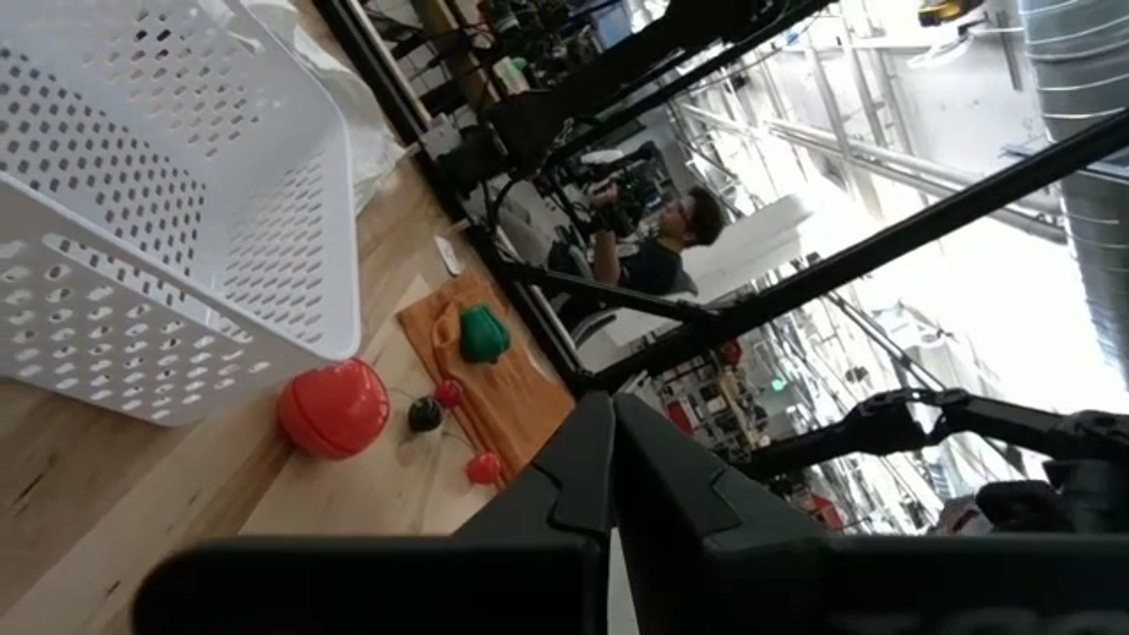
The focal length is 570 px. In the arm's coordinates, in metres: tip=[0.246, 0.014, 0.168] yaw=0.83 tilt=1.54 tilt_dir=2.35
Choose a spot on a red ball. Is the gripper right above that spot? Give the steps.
Red ball: at (336, 397)
Going straight down, the gripper lands: below the image
Offset right in the image ~ 0.011 m
Offset up in the image ~ 0.158 m
Image right, in the arm's axes = (cos(yaw), sin(yaw)) = (cos(0.83), sin(0.83)) = (0.675, 0.738)
Image up, in the arm's axes = (-sin(yaw), cos(yaw)) = (-0.738, 0.675)
Move = offset right * image right + offset up * image up = 0.011 * (0.675, 0.738) + 0.158 * (-0.738, 0.675) = (-0.109, 0.115) m
Goal = tip + move = (0.246, 0.014) + (-0.109, 0.115) = (0.137, 0.129) m
Distance to move = sqrt((-0.109)**2 + 0.115**2) = 0.158 m
Lined up (within 0.02 m)? 0.158 >= 0.02, so no
